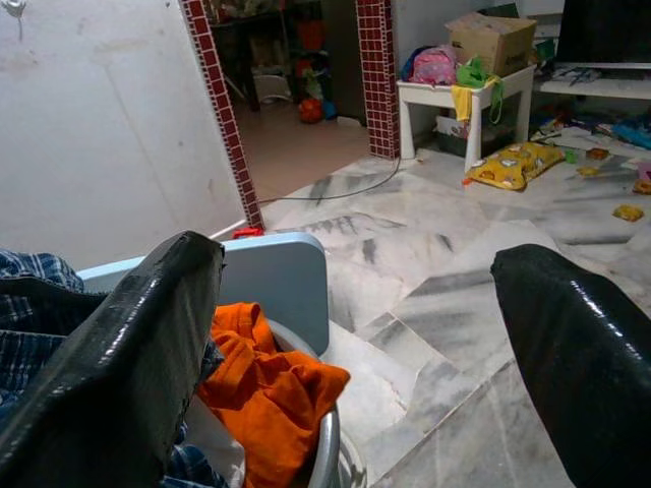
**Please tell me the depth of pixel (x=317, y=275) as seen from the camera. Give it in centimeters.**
Looks like 49.0 cm.

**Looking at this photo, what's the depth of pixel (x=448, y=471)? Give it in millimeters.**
808 mm or so.

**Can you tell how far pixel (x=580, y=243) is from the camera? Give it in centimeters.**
Somewhere near 127.6 cm.

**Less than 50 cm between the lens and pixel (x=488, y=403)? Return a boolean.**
false

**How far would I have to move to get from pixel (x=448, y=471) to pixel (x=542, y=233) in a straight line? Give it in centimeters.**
86.7 cm or so.

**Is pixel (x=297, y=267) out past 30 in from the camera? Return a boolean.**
false

